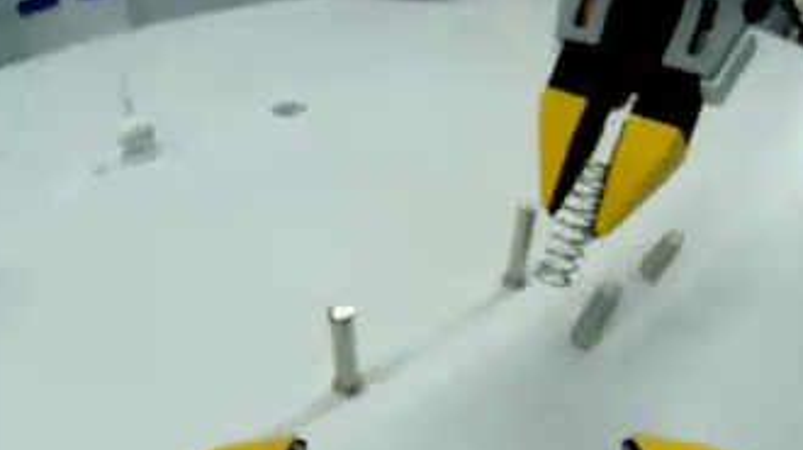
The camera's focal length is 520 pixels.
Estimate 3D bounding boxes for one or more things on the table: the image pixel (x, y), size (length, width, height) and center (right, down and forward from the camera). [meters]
- silver metal cylinder: [341, 319]; [0.012, 0.006, 0.058]; [-0.027, 0.064, 0.240] m
- silver metal cylinder: [599, 307]; [0.045, 0.016, 0.016]; [0.117, 0.056, 0.293] m

